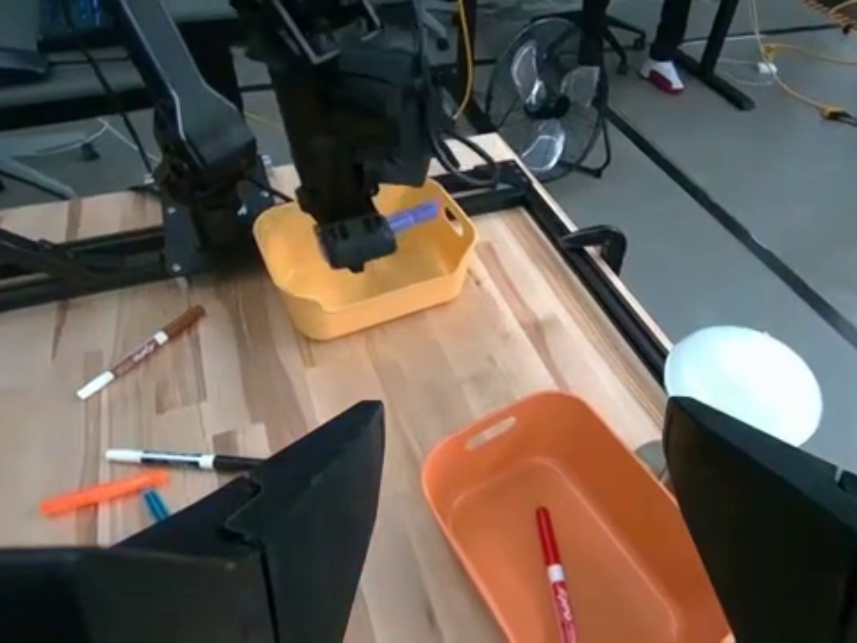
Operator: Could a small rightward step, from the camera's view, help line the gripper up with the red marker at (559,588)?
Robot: yes
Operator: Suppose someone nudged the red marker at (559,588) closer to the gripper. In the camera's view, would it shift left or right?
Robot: left
